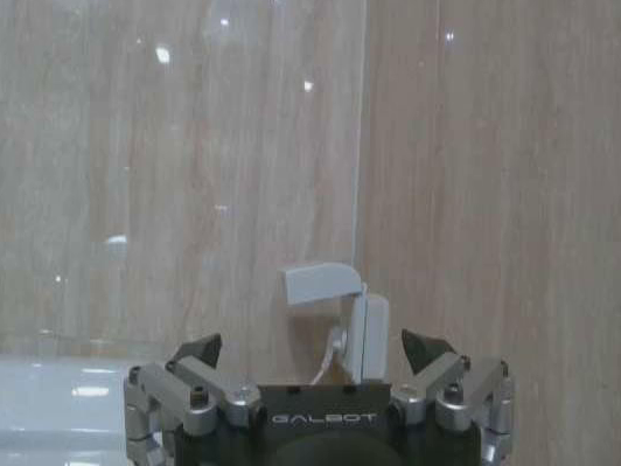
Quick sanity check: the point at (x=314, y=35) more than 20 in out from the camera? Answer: yes
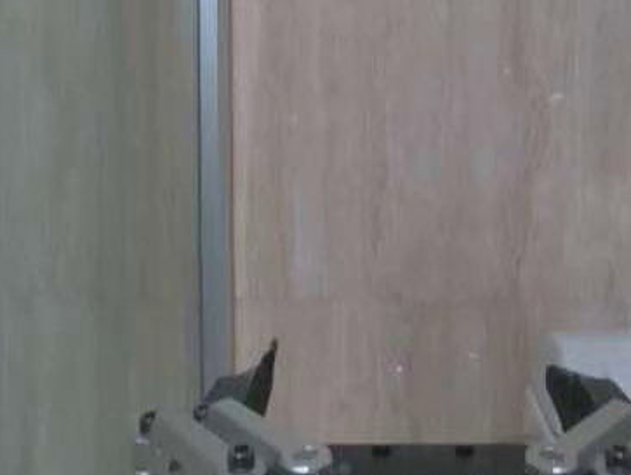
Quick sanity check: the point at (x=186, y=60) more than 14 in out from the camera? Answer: yes
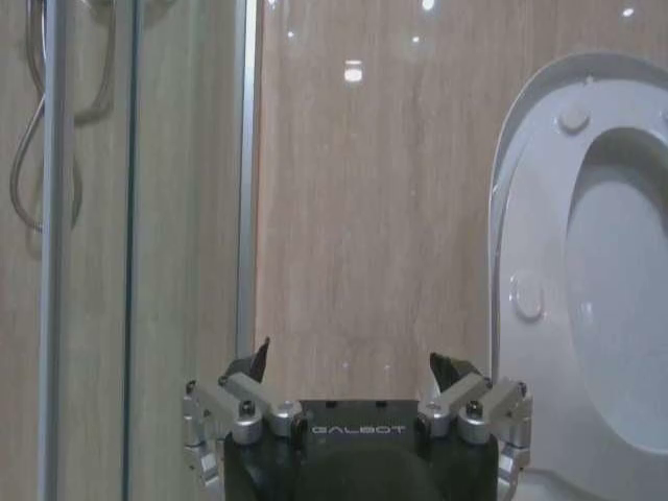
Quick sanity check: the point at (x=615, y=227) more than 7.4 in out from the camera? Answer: yes
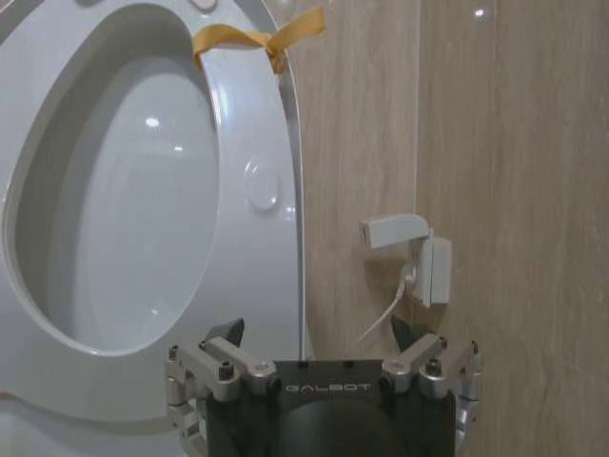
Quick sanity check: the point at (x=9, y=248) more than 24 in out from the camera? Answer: no
